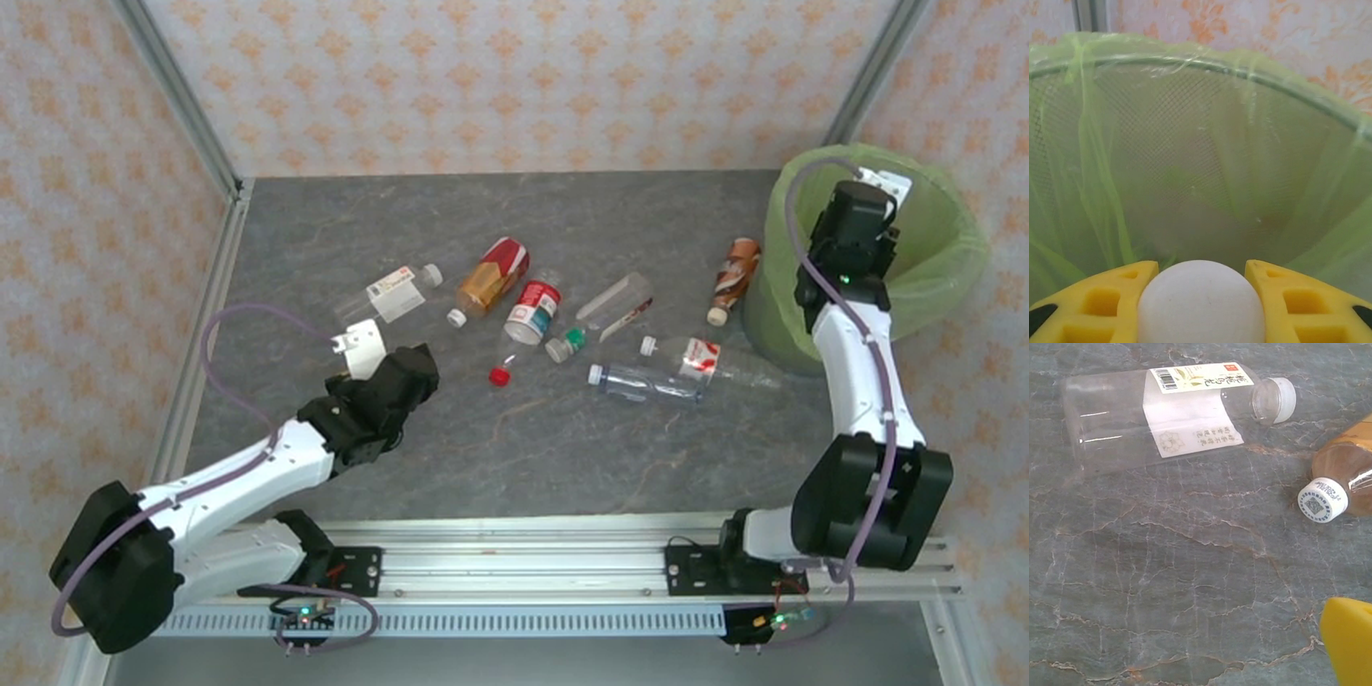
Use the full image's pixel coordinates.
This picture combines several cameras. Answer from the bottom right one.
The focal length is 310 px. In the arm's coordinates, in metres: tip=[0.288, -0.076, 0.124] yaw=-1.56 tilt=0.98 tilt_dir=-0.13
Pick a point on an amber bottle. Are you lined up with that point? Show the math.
Amber bottle: pixel (1371, 462)
Where the gripper would land if it went straight down: (1133, 642)
Offset right in the image ≈ 0.157 m
Offset up in the image ≈ 0.112 m
Image right, in the arm's axes = (cos(yaw), sin(yaw)) = (cos(-1.56), sin(-1.56)) = (0.011, -1.000)
Image up, in the arm's axes = (-sin(yaw), cos(yaw)) = (1.000, 0.011)
Move = offset right × image right + offset up × image up = 0.157 × (0.011, -1.000) + 0.112 × (1.000, 0.011) = (0.114, -0.156) m
Target = tip + move = (0.288, -0.076) + (0.114, -0.156) = (0.402, -0.232) m
Length of the move = √(0.114² + (-0.156)²) = 0.193 m
Lined up (within 0.02 m)? 0.193 ≥ 0.02, so no
